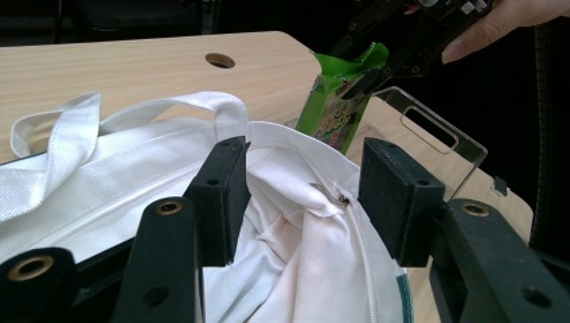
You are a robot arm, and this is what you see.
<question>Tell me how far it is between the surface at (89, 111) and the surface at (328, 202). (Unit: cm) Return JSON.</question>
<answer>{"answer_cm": 18.9}</answer>
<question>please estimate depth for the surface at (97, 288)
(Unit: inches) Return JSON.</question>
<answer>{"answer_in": 2.5}</answer>
